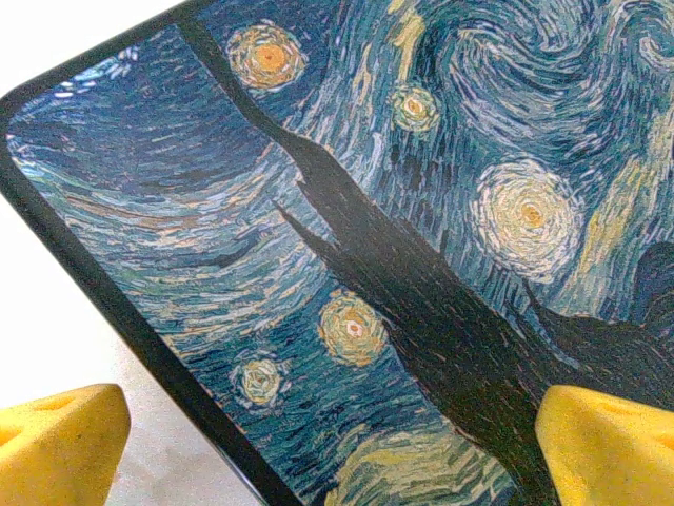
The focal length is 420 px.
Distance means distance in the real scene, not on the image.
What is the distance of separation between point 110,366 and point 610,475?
0.150 meters

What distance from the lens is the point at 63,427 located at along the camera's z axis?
0.074 meters

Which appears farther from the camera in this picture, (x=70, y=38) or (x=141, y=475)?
(x=70, y=38)

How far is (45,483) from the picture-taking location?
2.74 inches

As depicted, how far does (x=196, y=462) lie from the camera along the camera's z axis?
5.88 inches

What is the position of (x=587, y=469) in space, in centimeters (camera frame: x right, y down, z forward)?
(4.9, 4.1, 7.8)

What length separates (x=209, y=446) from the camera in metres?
0.151

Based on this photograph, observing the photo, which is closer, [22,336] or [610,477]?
[610,477]

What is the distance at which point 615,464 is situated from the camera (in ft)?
0.233

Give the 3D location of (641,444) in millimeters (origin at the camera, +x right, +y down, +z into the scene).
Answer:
(51, 30, 67)

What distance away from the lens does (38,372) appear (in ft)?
0.469

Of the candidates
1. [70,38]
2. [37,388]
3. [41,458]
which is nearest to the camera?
[41,458]

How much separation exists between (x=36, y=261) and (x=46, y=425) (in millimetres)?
100

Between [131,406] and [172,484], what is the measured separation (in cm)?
3.1

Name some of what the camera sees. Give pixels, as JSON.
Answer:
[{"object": "box lid", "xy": [421, 211]}]

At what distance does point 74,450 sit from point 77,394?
12 millimetres

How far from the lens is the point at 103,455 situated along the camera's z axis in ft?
0.283

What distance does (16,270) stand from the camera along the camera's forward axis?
147 millimetres
